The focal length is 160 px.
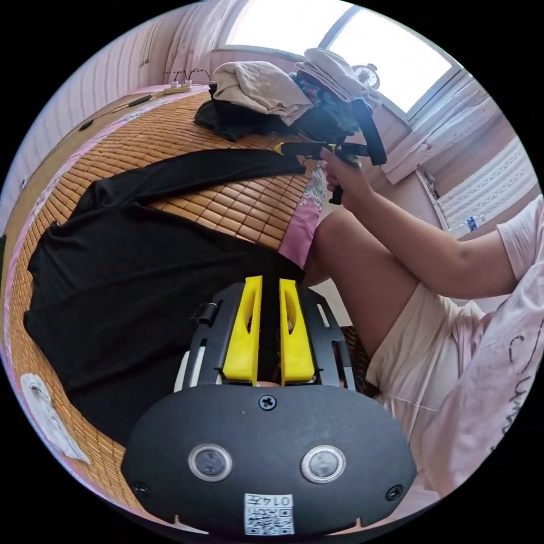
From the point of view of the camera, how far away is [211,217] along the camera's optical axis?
32.9 cm

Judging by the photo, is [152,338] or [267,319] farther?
[267,319]

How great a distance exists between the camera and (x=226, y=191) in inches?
14.43

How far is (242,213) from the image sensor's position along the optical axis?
357mm

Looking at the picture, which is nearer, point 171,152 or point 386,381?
point 386,381

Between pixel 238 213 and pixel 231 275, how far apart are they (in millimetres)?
154

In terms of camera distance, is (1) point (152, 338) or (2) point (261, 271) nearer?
(1) point (152, 338)

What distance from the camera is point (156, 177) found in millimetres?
316

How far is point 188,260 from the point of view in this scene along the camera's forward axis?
10.98 inches

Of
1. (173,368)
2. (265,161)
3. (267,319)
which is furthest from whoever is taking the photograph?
(265,161)

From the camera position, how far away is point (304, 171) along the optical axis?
48.6cm

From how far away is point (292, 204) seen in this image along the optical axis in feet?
1.362

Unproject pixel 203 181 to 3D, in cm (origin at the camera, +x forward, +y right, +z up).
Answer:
(34.7, -18.2, 24.7)

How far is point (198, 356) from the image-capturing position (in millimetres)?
65

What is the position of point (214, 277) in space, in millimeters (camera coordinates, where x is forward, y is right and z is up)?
(287, -112, 0)

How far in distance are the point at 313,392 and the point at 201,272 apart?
281 millimetres

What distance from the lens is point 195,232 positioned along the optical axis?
30.3 centimetres

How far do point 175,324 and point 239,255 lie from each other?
0.581 ft

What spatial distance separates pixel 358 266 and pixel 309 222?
192 mm

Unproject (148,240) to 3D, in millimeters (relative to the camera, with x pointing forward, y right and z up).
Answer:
(263, -258, 75)

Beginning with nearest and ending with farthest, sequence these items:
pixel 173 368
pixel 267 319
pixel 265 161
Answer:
pixel 173 368 → pixel 267 319 → pixel 265 161

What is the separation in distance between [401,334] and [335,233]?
10.86 inches

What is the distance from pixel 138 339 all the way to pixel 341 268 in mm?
444
